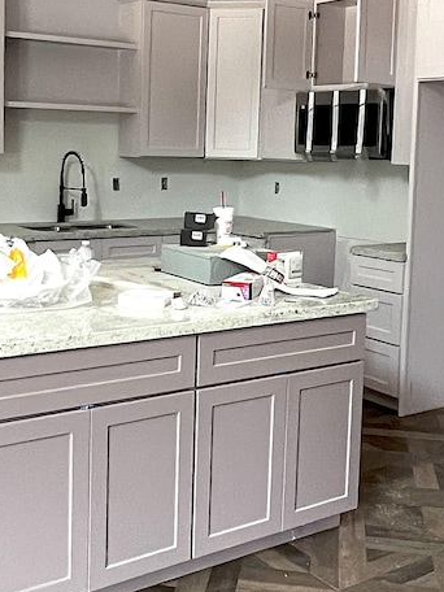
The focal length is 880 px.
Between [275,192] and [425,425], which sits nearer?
[425,425]

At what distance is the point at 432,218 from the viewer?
15.4 feet

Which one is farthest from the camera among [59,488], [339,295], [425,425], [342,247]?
[342,247]

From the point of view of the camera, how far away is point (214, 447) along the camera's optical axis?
9.54ft

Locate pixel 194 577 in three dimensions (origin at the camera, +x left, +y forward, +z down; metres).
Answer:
(0.10, 3.05, 0.94)

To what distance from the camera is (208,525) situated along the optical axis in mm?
2951

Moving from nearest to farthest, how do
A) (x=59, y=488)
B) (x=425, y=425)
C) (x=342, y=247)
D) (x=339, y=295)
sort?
1. (x=59, y=488)
2. (x=339, y=295)
3. (x=425, y=425)
4. (x=342, y=247)

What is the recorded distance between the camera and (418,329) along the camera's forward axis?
4758mm

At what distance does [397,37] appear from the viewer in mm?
4774

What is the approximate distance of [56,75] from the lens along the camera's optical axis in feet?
17.8

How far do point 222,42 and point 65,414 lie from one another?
3.71 metres

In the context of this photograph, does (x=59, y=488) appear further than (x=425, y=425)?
No

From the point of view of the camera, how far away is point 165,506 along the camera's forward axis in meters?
2.83

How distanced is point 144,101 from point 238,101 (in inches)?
24.5

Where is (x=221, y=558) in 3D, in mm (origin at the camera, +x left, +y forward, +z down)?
(3, 3127, 905)

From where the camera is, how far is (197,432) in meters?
2.85

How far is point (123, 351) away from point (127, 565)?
0.68 meters

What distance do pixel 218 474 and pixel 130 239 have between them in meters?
2.55

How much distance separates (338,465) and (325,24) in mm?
3132

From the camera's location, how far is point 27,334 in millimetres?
2449

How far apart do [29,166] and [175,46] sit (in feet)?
3.97

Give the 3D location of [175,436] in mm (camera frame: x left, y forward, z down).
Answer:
(145, 2807, 439)

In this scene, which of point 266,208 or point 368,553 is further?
point 266,208
